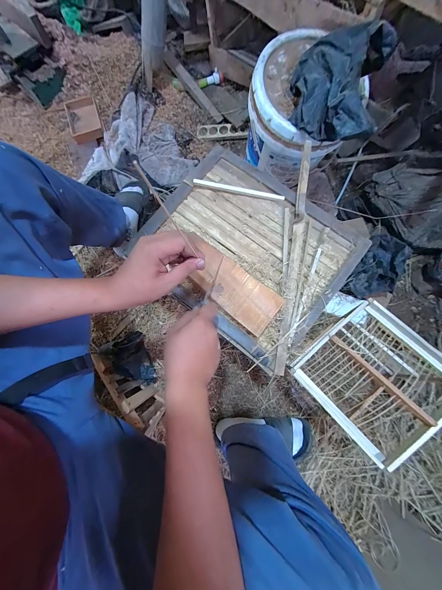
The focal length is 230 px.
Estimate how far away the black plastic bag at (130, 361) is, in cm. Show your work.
Opposite edges: (130, 332), (147, 384)
True size ≈ 17.8 cm
Apparent size = √((147 - 130)² + (384 - 332)²) = 55 px
Depth = focal length × true size / apparent size = 230 × 17.8 / 55 = 74.4 cm
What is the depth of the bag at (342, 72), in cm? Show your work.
Opposite edges: (343, 26), (342, 140)
True size ≈ 25.6 cm
Apparent size = √((343 - 342)² + (140 - 26)²) = 114 px
Depth = focal length × true size / apparent size = 230 × 25.6 / 114 = 51.6 cm
